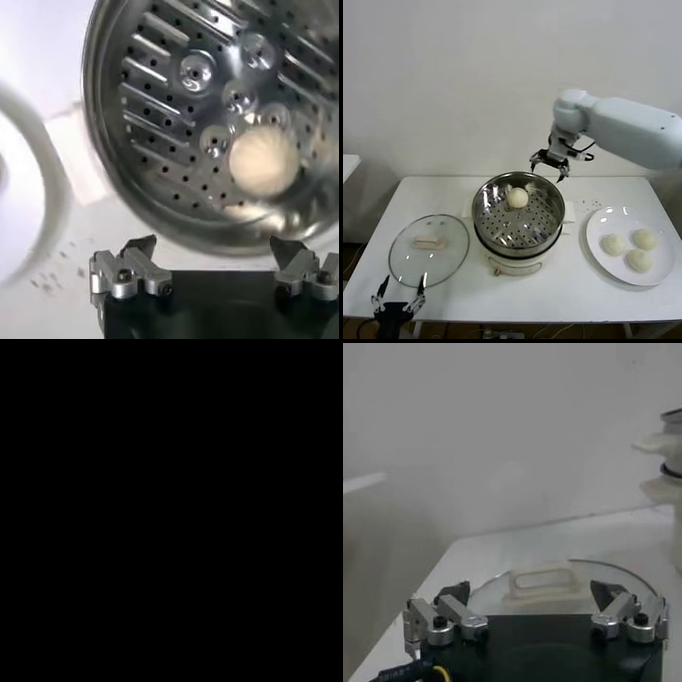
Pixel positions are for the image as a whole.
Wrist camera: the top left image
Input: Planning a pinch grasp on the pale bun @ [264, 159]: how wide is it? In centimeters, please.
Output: 7.0 centimeters.
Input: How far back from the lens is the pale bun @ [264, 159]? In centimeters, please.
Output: 30.5 centimeters.
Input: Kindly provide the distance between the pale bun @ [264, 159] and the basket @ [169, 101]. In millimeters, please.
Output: 114 millimeters.
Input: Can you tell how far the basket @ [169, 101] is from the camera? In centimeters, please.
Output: 31.2 centimeters.
